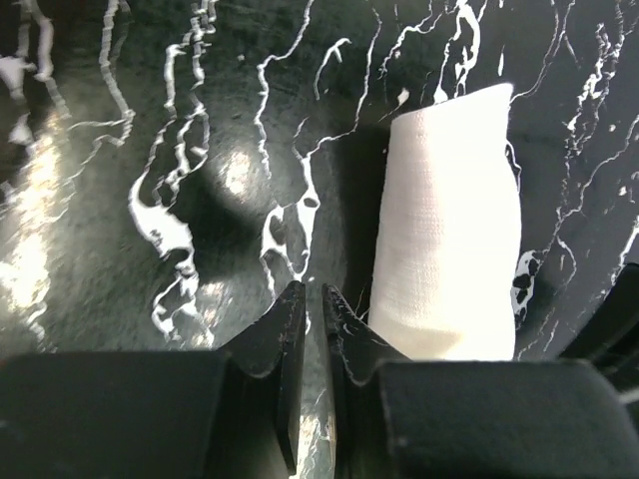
How much distance separates the camera from the spot at pixel [417, 284]?
A) 3.2 inches
B) 6.2 inches
Answer:
B
I'd like the distance from the camera to the spot at pixel [57, 85].
A) 1.1 inches
B) 5.1 inches
C) 0.5 inches
D) 2.3 inches
Answer:
B
Quick check: how far is the spot at pixel [521, 344] from the spot at pixel [382, 79]?
A) 8.1 inches
B) 14.7 inches
Answer:
A
Can you tell me whether the spot at pixel [382, 79] or the spot at pixel [8, 163] is closer to the camera?
A) the spot at pixel [8, 163]
B) the spot at pixel [382, 79]
Answer:
A
